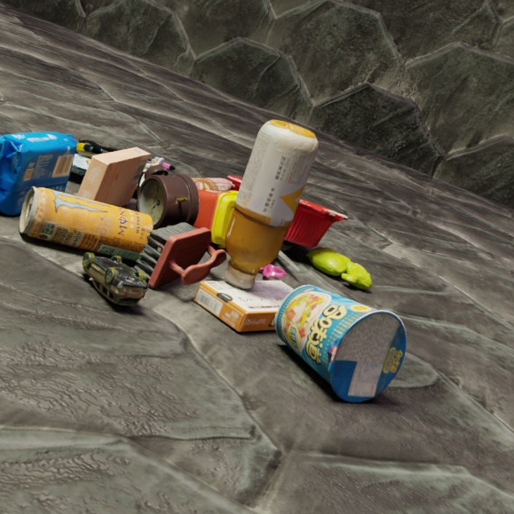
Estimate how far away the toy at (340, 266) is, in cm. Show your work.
Opposite edges: (308, 252), (372, 282)
True size ≈ 10.5 cm
Size in pixels = √((372 − 308)² + (282 − 252)²) = 71 px
Focal length ≈ 810 px
Depth = focal length × true size ÷ size in pixels = 810 × 10.5 ÷ 71 = 119.8 cm
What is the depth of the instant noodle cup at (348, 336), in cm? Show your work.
Opposite edges: (294, 289), (388, 385)
True size ≈ 13.9 cm
Size in pixels = √((388 − 294)² + (385 − 289)²) = 134 px
Depth = focal length × true size ÷ size in pixels = 810 × 13.9 ÷ 134 = 84.0 cm
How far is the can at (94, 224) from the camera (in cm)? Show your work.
Opposite edges: (21, 209), (147, 238)
True size ≈ 14.8 cm
Size in pixels = √((147 − 21)² + (238 − 209)²) = 129 px
Depth = focal length × true size ÷ size in pixels = 810 × 14.8 ÷ 129 = 92.9 cm
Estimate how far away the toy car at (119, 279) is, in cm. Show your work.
Opposite edges: (82, 257), (145, 295)
True size ≈ 7.6 cm
Size in pixels = √((145 − 82)² + (295 − 257)²) = 74 px
Depth = focal length × true size ÷ size in pixels = 810 × 7.6 ÷ 74 = 83.2 cm
